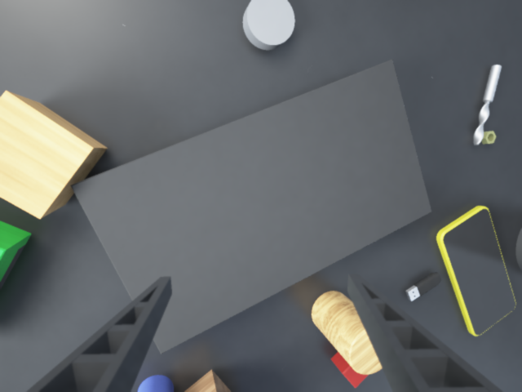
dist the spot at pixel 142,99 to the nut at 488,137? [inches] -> About 14.1 in
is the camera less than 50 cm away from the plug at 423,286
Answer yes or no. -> Yes
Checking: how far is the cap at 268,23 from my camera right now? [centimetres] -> About 26.3 cm
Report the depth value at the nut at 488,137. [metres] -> About 0.360 m
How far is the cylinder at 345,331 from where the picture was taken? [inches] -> About 10.8 in
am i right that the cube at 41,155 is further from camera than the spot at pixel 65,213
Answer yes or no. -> No
